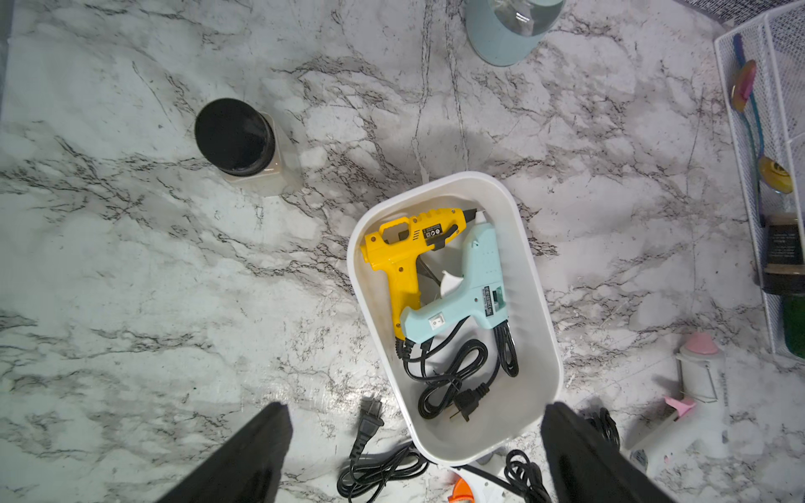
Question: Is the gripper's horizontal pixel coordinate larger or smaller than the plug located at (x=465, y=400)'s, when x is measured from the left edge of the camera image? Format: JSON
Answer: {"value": "smaller"}

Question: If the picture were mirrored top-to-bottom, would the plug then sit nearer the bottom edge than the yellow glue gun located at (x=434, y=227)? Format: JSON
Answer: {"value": "no"}

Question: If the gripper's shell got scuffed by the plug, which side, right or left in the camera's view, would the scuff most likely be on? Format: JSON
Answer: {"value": "right"}

